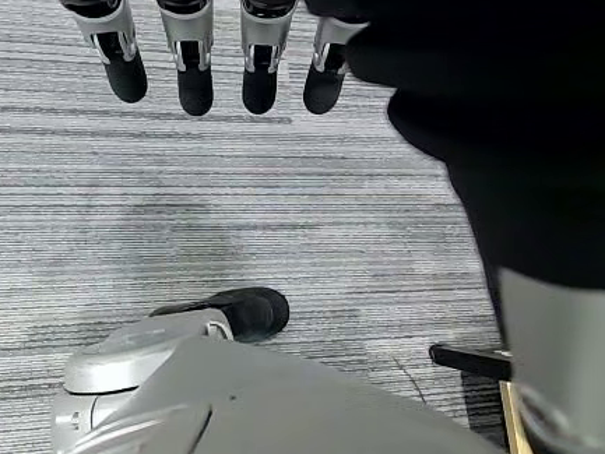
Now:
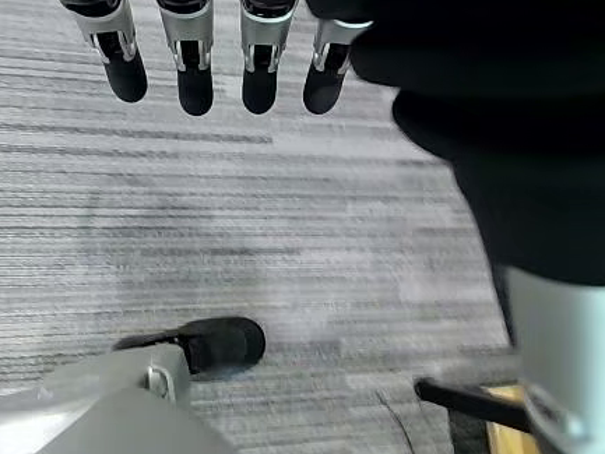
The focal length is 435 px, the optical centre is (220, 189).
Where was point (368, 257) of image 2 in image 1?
[383, 231]
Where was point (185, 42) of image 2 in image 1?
on the gripper
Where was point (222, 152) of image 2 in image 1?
[245, 132]
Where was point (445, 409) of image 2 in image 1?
[458, 374]
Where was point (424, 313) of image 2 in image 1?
[437, 284]
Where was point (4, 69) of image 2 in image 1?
[35, 54]
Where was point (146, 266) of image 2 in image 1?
[176, 240]
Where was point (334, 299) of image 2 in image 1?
[352, 270]
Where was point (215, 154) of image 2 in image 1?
[238, 134]
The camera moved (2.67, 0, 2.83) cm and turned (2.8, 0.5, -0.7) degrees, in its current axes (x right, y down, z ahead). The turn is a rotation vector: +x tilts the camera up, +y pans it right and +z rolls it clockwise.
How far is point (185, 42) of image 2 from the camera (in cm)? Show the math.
In image 1: it moves with the camera, so can't triangulate
Depth ≈ 15.2 cm
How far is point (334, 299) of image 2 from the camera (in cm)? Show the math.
In image 1: (352, 270)
Lens distortion: small
Corrected for the turn = (352, 270) rotated by (-2.8, -0.5, 0.7) degrees = (348, 294)
Disparity in x = 348 - 334 = 14 px
Pixels from centre = 348 - 220 = 128 px
Depth = (focal length × move right - pixels from centre × move ahead) / disparity = (435 × 2.67 - 128 × 2.83) / 14 = (1161.45 - 362.24) / 14 = 799.21 / 14 = 57.1 cm
